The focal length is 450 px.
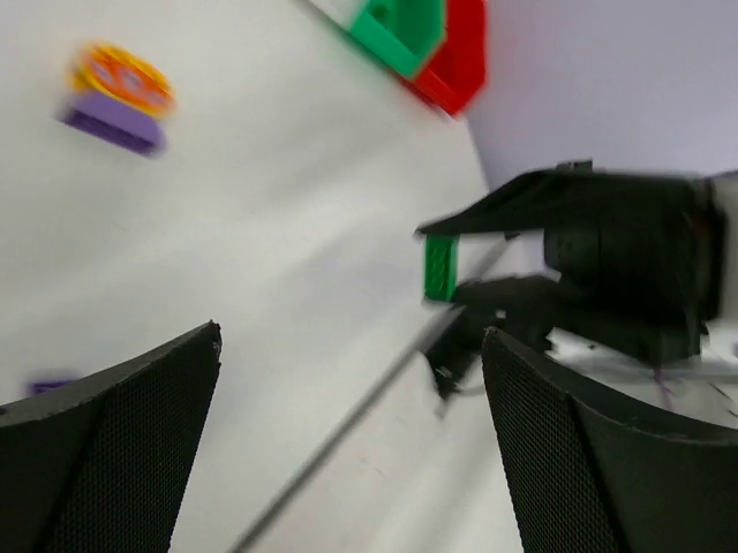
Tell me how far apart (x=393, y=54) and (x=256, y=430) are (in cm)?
46.4

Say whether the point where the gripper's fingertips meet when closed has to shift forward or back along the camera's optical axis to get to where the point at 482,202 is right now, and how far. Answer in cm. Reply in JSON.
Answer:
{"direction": "forward", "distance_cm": 8.3}

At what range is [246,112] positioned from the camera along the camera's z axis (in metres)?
0.433

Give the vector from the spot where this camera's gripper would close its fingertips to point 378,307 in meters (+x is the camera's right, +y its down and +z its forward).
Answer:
(0.020, 0.016, 0.406)

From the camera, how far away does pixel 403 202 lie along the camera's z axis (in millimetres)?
609

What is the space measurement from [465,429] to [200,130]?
547 mm

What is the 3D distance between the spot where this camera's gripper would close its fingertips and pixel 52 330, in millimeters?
258

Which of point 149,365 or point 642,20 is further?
point 642,20

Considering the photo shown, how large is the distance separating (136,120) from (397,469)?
465 mm

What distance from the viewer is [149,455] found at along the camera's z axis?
0.102 metres

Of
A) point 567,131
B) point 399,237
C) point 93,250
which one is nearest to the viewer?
point 93,250

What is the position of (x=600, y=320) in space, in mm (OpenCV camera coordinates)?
(108, 19, 209)

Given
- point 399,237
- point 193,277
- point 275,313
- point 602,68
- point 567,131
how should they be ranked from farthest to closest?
point 567,131
point 602,68
point 399,237
point 275,313
point 193,277

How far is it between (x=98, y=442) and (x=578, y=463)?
87 mm

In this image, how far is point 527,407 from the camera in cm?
10.4

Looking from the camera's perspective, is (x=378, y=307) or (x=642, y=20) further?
(x=642, y=20)

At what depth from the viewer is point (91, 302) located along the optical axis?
321 millimetres

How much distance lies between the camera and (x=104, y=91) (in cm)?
31.2

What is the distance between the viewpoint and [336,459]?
47.8 centimetres

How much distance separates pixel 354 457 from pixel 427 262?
322 mm

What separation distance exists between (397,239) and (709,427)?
53.0 cm

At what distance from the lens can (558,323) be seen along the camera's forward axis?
0.230 meters

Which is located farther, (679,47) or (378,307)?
(679,47)

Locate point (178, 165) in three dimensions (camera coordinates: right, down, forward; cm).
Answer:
(-15.9, -9.6, 37.8)

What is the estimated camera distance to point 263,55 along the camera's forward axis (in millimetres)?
454

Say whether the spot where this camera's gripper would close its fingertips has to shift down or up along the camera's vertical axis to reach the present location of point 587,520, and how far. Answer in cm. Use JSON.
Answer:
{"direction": "down", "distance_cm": 2.4}

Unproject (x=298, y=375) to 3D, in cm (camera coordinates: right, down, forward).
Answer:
(-7.0, 9.6, 45.5)
